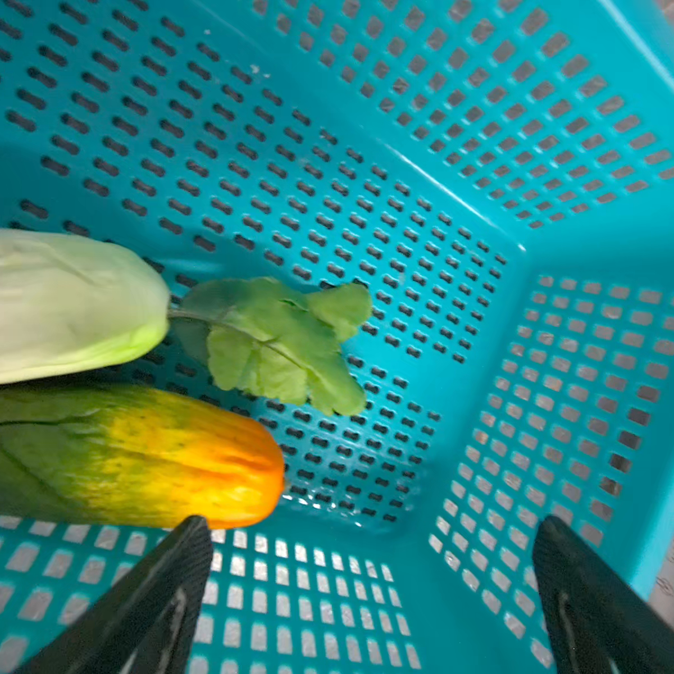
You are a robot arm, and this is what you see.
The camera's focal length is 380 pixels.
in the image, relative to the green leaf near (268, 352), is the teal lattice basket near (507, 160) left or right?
Right
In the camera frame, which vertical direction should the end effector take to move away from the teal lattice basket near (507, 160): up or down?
Down
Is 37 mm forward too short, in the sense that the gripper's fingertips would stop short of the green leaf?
Yes
